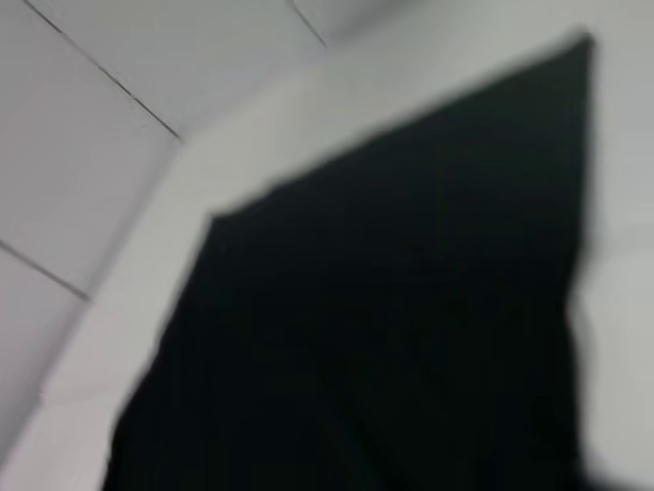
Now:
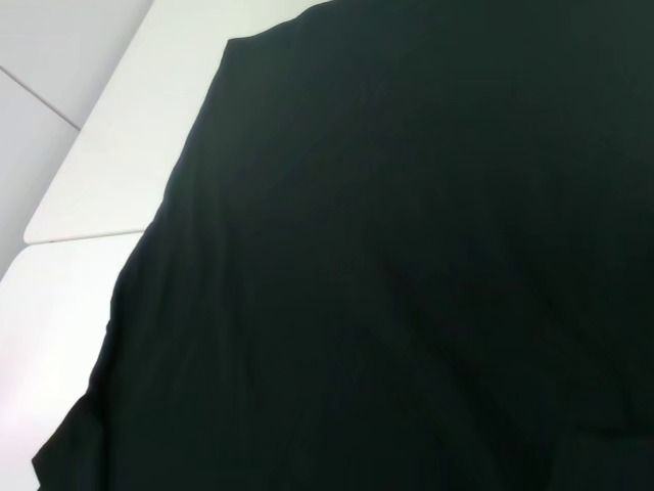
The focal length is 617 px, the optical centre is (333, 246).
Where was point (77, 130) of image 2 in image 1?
[85, 301]
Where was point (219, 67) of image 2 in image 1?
[203, 239]
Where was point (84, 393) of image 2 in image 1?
out of view
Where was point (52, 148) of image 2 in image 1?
[64, 321]
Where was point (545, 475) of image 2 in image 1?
out of view
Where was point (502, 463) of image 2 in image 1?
out of view
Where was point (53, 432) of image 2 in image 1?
out of view
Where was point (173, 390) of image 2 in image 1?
out of view
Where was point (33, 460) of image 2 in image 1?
out of view
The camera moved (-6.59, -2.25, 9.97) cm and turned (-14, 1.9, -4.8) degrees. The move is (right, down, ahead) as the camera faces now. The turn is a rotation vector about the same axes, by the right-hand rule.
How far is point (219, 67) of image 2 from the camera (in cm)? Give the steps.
Same point in image 1: (203, 239)
Lens distortion: small
Without the rotation = (203, 239) rotated by (14, -1.9, 4.8) degrees = (184, 72)
Parallax in x = 184 − 219 = -35 px
Pixels from centre = 184 − 333 = -149 px
Depth = (focal length × move right − pixels from centre × move ahead) ÷ parallax = (617 × (-6.59) − (-149) × 9.97) ÷ (-35) = (-4066.03 − (-1485.53)) ÷ (-35) = -2580.5 ÷ (-35) = 73.7 cm
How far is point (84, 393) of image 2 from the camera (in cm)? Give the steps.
Same point in image 1: out of view, so can't triangulate
Estimated depth ≈ 53.3 cm
